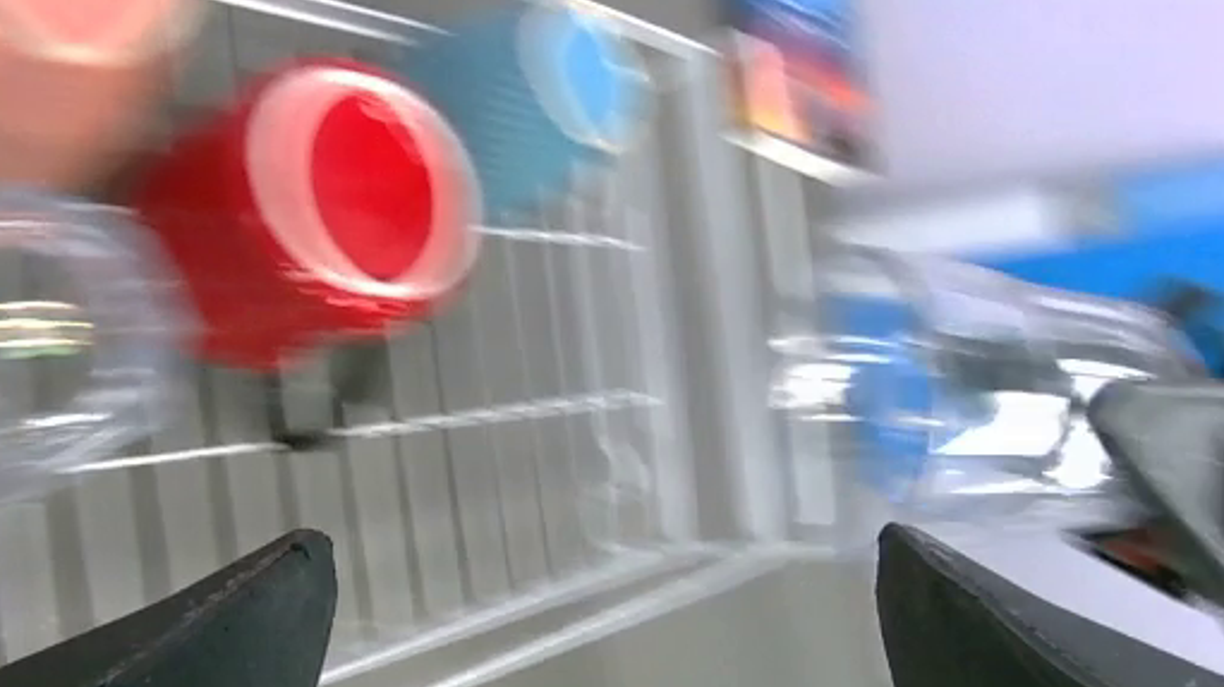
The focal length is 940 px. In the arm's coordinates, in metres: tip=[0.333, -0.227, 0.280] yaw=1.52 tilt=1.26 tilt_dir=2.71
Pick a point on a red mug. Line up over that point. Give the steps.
Red mug: pixel (312, 211)
Going straight down, the gripper lands at: (33, 591)
Error right in the image ≈ 0.019 m
Error up in the image ≈ 0.105 m
Image right, in the arm's axes = (cos(yaw), sin(yaw)) = (cos(1.52), sin(1.52)) = (0.051, 0.999)
Image up, in the arm's axes = (-sin(yaw), cos(yaw)) = (-0.999, 0.051)
Move = error right × image right + error up × image up = 0.019 × (0.051, 0.999) + 0.105 × (-0.999, 0.051) = (-0.104, 0.024) m
New position = tip + move = (0.333, -0.227) + (-0.104, 0.024) = (0.229, -0.203) m
Length of the move = √((-0.104)² + 0.024²) = 0.107 m
Already lined up (within 0.02 m)? 0.107 ≥ 0.02, so no
